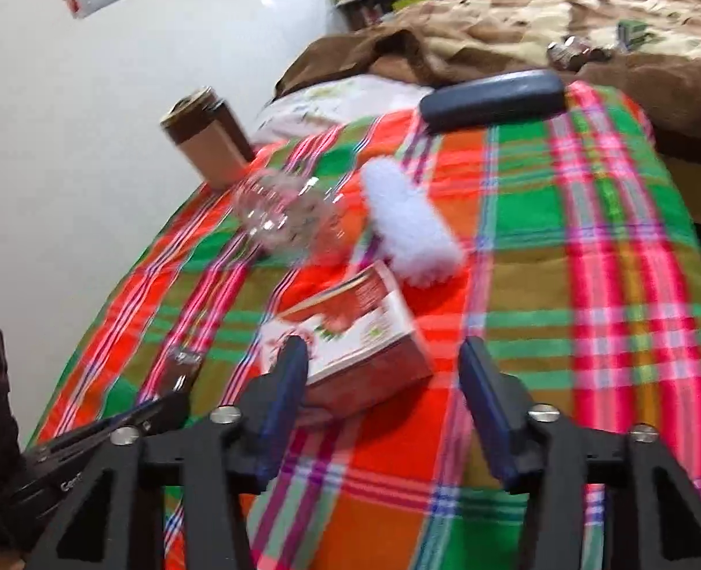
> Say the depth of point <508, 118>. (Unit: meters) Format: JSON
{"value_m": 0.27}
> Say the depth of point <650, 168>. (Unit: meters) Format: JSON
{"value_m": 0.17}
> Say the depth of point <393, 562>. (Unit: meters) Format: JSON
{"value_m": 0.11}
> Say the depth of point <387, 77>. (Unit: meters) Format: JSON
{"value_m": 0.70}
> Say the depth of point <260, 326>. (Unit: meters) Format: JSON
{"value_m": 0.23}
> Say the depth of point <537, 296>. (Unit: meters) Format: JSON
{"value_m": 0.16}
